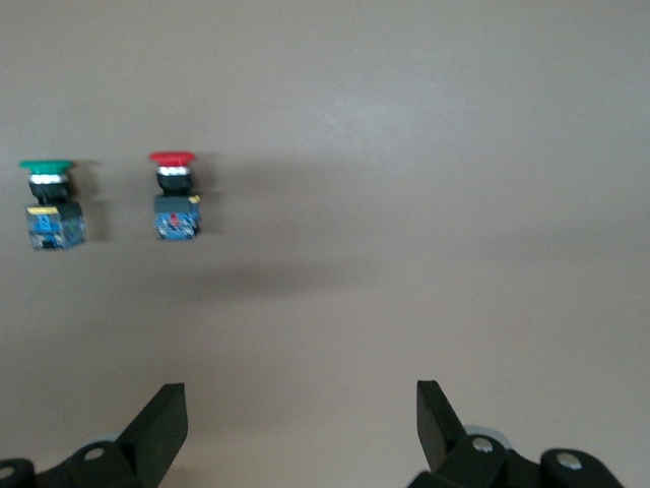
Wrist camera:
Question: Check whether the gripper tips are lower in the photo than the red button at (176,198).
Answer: yes

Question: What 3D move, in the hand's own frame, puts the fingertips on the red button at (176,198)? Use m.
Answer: left by 0.123 m, up by 0.079 m and forward by 0.199 m

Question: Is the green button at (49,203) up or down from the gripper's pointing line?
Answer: up

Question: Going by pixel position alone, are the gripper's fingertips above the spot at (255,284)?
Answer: no

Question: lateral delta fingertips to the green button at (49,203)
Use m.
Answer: left by 0.232 m

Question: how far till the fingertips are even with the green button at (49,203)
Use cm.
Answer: 19.1 cm

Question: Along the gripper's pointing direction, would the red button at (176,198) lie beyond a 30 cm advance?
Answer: no

